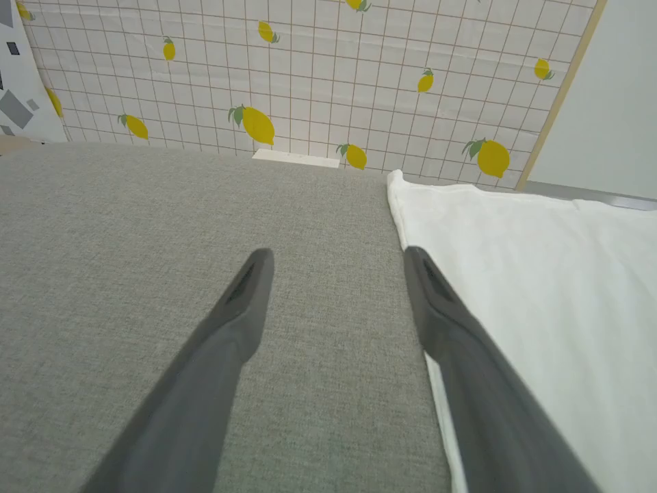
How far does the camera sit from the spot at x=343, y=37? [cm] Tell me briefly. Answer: About 69.7 centimeters.
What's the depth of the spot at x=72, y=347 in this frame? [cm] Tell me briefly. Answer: 16.8 centimeters, roughly.
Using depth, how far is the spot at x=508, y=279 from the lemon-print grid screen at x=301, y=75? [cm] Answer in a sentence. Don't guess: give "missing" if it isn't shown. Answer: It comes to 69.8 centimeters.
